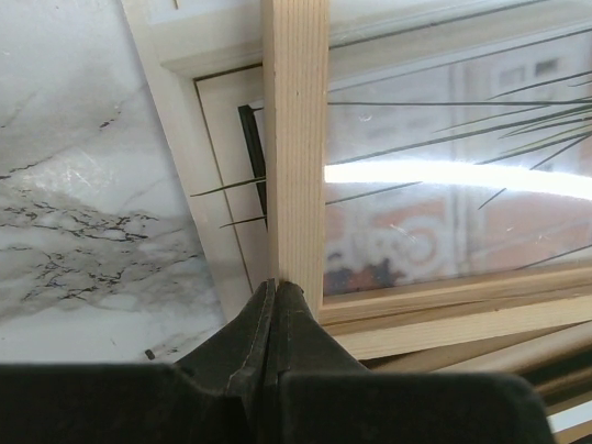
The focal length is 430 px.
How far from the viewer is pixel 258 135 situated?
5.98 inches

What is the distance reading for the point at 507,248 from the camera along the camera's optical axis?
0.193m

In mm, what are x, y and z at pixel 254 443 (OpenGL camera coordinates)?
(-6, -32, -60)

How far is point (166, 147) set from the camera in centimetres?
14.8

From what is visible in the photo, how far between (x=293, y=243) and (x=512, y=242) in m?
0.109

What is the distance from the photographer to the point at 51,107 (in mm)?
135

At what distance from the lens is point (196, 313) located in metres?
0.176

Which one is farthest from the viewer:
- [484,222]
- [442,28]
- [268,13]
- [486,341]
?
[486,341]

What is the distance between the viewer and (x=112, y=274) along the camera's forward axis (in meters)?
0.161

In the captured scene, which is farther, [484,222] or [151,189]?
[484,222]

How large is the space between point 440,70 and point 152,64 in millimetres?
99

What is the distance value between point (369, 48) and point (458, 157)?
0.056 m

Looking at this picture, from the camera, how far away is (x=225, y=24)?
13.6 cm

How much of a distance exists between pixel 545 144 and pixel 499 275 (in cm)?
6.1

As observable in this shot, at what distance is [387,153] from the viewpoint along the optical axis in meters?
0.162

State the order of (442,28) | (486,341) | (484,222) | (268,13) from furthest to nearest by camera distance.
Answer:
(486,341), (484,222), (442,28), (268,13)

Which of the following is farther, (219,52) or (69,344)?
(69,344)

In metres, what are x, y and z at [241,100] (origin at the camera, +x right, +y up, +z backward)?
(-0.018, 0.040, -0.146)

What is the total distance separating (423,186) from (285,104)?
7.2 cm

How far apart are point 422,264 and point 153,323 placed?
0.116 meters

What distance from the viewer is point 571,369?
23.9 centimetres

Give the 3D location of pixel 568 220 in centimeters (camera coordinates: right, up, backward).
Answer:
(12.5, 0.1, -19.6)

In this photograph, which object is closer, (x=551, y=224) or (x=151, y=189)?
(x=151, y=189)
